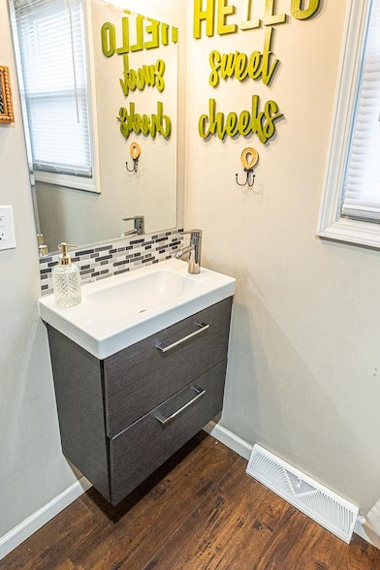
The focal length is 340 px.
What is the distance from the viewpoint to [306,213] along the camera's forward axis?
124 cm

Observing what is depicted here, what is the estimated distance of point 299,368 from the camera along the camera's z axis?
145 centimetres

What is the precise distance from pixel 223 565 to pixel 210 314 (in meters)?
0.91

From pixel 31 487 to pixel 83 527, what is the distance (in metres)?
0.28

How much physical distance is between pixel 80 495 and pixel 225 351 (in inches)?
34.6

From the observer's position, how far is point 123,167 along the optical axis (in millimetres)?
1399

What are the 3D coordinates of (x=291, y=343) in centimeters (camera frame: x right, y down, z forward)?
(43, 23, 144)

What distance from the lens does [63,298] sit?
1.20m

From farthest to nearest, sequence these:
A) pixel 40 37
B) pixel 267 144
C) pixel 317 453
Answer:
1. pixel 317 453
2. pixel 267 144
3. pixel 40 37

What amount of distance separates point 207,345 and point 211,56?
118cm

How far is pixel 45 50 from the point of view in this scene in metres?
1.04

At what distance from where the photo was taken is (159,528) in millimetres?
1502

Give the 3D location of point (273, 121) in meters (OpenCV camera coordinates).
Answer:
(0.32, -0.62, 1.21)

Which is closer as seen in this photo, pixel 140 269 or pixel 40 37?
pixel 40 37

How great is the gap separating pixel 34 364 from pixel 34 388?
0.30 feet

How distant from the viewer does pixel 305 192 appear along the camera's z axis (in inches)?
47.9

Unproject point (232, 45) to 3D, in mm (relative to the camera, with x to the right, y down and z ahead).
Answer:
(166, -942, 1236)

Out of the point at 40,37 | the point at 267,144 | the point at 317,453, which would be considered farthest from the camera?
the point at 317,453

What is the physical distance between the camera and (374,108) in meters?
1.02

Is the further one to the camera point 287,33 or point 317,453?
point 317,453

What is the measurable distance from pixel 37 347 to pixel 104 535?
81cm

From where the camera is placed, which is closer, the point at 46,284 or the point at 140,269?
the point at 46,284

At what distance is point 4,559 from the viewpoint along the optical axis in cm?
142
